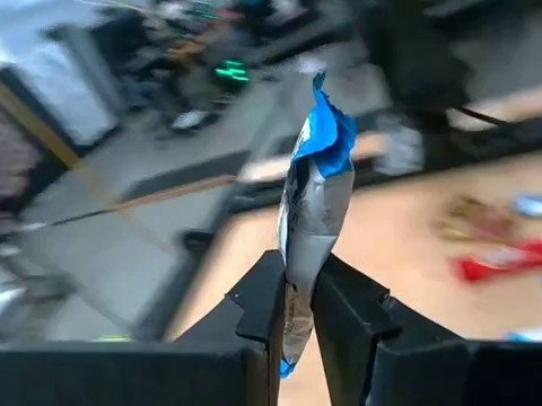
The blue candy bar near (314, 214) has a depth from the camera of 3.4in.
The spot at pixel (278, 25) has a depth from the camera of 43.6in.
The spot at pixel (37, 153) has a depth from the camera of 174.0in.
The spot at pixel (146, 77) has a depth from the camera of 179.0in.
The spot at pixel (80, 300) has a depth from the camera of 97.3in.
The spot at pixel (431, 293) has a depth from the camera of 14.6in.
